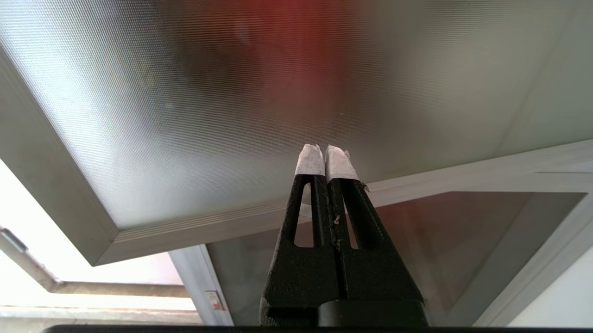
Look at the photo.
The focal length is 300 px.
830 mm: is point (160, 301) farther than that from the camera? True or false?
true
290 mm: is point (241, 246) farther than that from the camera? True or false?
true
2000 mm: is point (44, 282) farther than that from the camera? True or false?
false
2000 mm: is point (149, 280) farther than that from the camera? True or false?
false
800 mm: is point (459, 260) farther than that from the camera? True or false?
false
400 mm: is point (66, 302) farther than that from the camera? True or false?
true
